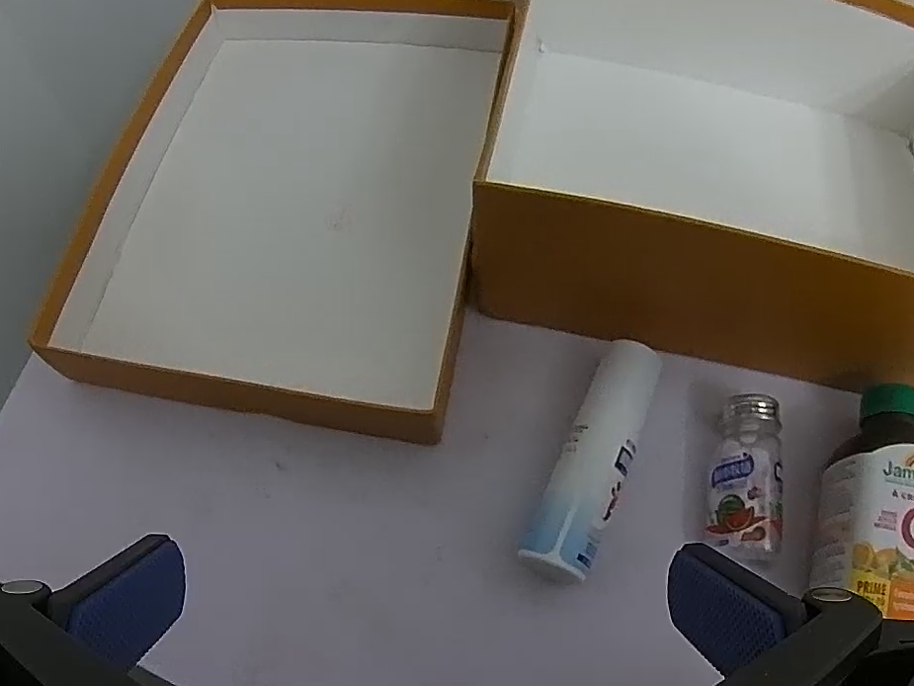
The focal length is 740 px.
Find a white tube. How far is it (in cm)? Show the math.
Position in the image: (558, 546)
Opposite edges: (563, 447), (626, 474)
Size in pixels = √((626 - 563)² + (474 - 447)²) = 69 px
Physical size ≈ 3.4 cm
Distance = focal length · physical size / size in pixels = 740 · 3.4 / 69 = 36.5 cm
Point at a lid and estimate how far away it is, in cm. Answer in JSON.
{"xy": [882, 399], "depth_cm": 34.4}
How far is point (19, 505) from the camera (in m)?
0.380
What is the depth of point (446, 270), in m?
0.427
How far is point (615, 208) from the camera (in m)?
0.305
